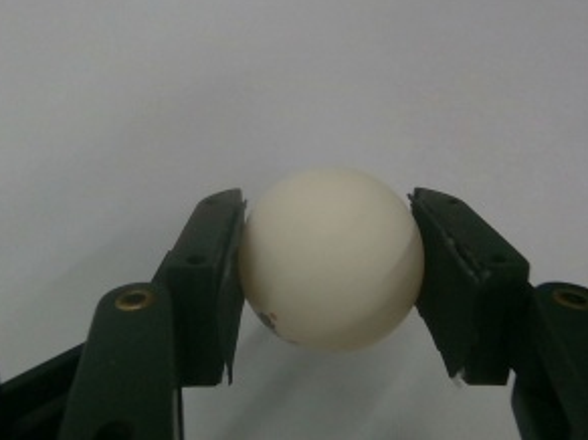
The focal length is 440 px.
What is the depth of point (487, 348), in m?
0.065
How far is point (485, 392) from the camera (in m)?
0.132
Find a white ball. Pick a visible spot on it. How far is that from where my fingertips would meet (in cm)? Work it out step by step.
Where the fingertips would meet: pixel (325, 223), depth ~ 11.2 cm
White ball: pixel (330, 245), depth ~ 7.1 cm
Ahead = object depth - fingertip depth = 7.1 - 11.2 = -4.1 cm
Right of the fingertips ~ -0.3 cm
Down from the fingertips ~ 0.1 cm
Distance = sqrt(ahead**2 + right**2 + down**2) = sqrt((-4.1)**2 + (-0.3)**2 + 0.1**2) = 4.1 cm
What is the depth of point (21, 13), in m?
0.204
